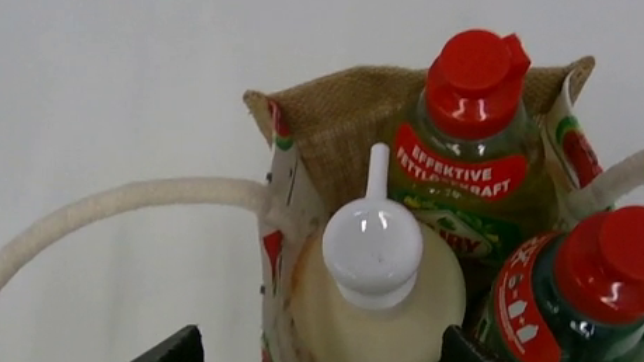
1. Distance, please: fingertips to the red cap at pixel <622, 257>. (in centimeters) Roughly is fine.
~8 centimeters
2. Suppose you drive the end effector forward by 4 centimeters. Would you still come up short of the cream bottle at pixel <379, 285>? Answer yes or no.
no
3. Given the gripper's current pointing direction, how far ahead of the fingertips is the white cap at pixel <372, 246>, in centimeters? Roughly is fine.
~3 centimeters
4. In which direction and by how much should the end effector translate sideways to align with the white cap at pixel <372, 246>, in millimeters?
right 15 millimeters
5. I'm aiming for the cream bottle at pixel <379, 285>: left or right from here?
right
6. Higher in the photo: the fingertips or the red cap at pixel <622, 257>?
the red cap at pixel <622, 257>
